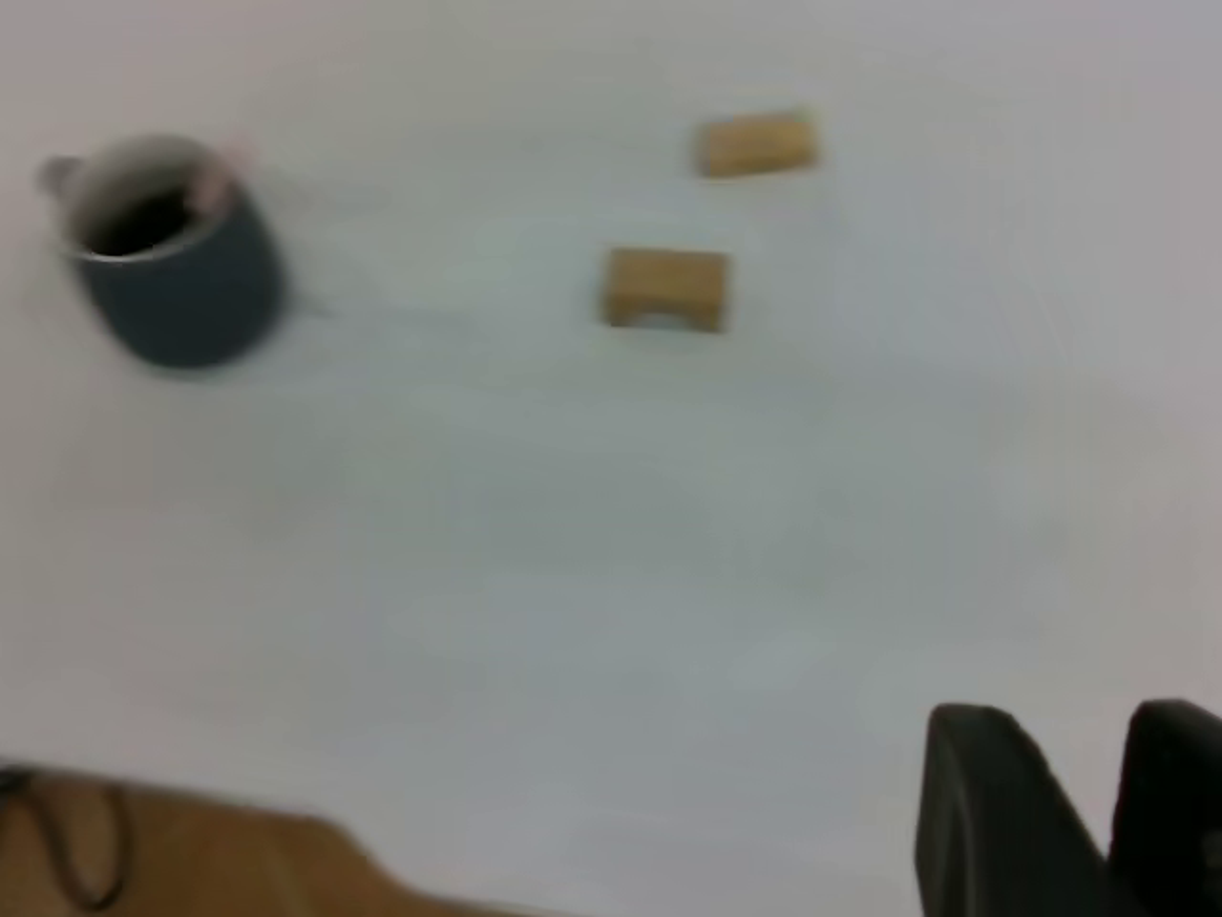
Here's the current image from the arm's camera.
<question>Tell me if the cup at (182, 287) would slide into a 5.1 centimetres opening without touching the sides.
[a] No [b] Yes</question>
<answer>[a] No</answer>
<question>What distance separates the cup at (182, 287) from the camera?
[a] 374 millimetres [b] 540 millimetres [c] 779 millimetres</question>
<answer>[b] 540 millimetres</answer>
